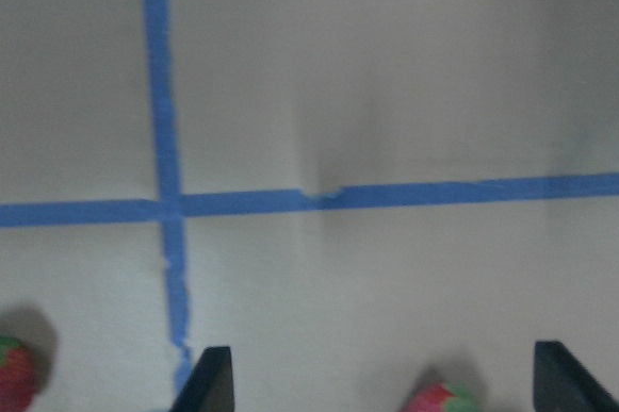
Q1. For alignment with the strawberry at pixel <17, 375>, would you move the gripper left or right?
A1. Left, I think.

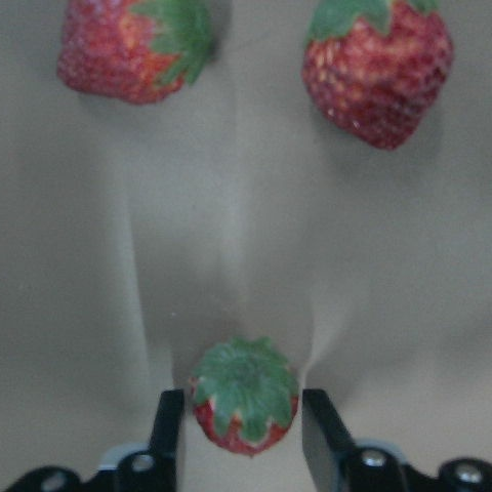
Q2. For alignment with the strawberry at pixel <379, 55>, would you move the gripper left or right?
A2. Right, I think.

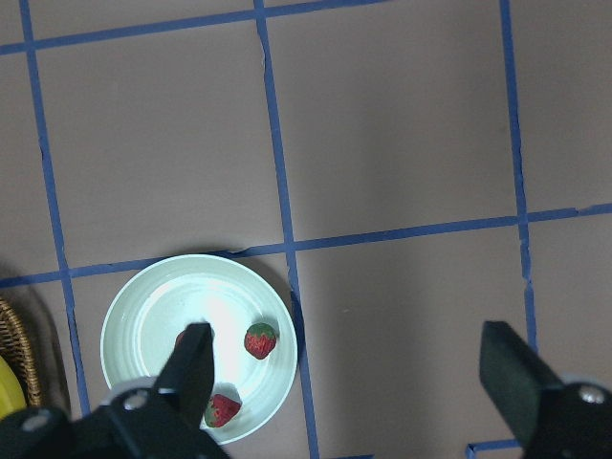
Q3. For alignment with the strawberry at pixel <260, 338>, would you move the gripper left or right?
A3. Left, I think.

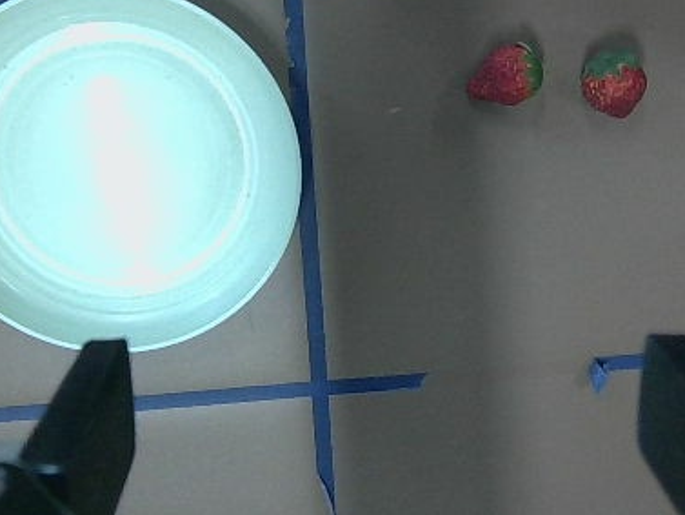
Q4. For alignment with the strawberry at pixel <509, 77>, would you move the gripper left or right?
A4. Right, I think.

